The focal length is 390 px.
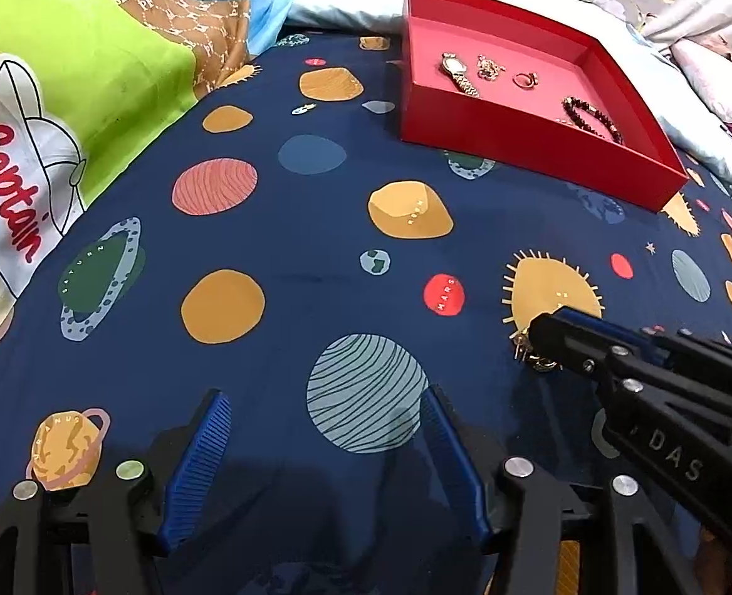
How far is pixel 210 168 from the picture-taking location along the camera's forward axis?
20.3 cm

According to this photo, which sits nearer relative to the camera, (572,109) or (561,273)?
(561,273)

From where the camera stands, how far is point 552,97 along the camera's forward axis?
0.31 m

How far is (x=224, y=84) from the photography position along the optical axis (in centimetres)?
27.5

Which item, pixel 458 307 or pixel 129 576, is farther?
pixel 458 307

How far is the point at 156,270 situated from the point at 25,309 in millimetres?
76

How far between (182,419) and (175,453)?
0.05m

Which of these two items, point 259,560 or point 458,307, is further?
point 458,307

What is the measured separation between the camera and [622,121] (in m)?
0.30

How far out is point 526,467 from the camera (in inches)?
3.01

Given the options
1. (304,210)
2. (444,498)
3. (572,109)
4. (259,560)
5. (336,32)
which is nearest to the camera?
(259,560)

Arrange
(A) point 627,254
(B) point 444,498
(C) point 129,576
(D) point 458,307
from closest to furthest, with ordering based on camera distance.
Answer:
(C) point 129,576, (B) point 444,498, (D) point 458,307, (A) point 627,254

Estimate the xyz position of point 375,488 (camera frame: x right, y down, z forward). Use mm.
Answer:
(5, 66, 123)

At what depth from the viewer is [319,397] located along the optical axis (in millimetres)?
139

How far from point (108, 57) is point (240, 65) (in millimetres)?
161

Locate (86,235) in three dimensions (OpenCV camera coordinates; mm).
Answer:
(-147, -33, 163)

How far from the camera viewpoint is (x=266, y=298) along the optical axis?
0.16 meters

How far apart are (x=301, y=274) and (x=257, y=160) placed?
0.298ft

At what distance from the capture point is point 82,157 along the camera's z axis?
0.542ft

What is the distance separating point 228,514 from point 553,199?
251mm

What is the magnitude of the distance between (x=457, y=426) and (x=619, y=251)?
20.1 centimetres

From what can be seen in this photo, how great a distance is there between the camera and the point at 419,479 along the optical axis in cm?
12.7

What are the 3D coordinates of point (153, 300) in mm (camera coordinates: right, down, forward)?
(-91, 1, 149)
